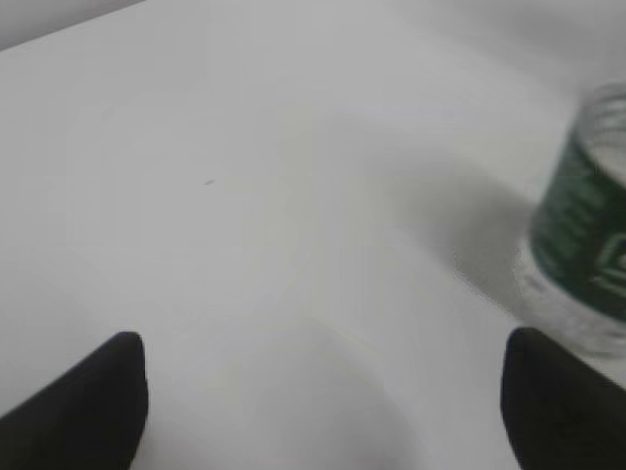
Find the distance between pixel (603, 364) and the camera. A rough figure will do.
about 20 centimeters

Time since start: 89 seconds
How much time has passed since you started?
89 seconds have passed since I started.

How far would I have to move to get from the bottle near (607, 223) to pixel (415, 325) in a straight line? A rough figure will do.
about 7 centimeters

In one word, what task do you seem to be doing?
Grasping

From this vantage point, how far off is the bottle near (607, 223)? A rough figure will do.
about 15 centimeters

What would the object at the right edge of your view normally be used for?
It looks like a container such as a bottle, which would normally be used for holding a drink or other contents.

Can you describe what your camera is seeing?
I see a plain whitish surface with a blurry, clear and dark green container at the right edge, and two dark gripper fingers at the bottom corners.

